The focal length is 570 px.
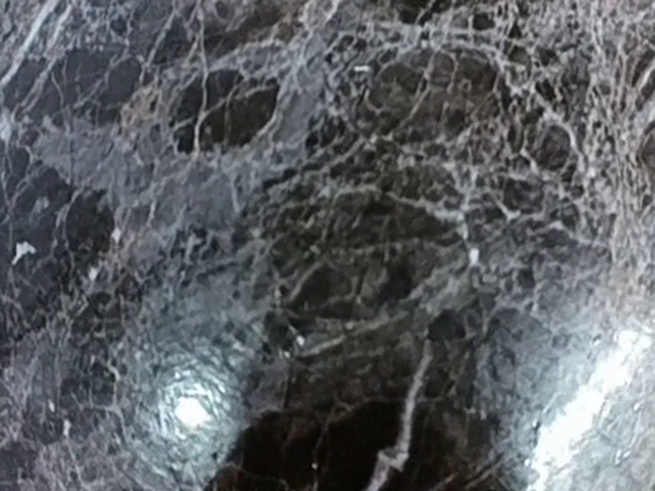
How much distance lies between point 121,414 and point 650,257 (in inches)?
3.99

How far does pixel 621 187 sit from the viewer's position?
9.0 centimetres

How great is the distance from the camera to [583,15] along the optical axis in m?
0.090

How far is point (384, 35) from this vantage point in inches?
3.65

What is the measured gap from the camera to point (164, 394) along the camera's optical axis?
9.8 centimetres

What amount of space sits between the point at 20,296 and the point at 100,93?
4.2cm

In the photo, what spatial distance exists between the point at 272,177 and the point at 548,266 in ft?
0.162

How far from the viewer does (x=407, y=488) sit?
0.313 feet

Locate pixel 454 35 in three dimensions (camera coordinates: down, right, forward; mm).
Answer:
(-36, 22, 92)

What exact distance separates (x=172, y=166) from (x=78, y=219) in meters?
0.021

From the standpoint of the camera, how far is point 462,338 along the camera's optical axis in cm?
9.4

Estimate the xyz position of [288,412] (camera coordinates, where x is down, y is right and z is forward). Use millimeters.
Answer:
(29, -7, 96)

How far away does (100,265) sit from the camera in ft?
0.322

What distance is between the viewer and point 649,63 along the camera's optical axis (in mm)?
89

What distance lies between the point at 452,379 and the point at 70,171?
3.10 inches

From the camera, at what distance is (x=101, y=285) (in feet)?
0.323

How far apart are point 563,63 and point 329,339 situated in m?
0.063

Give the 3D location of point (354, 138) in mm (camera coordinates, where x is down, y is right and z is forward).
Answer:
(-18, 5, 94)
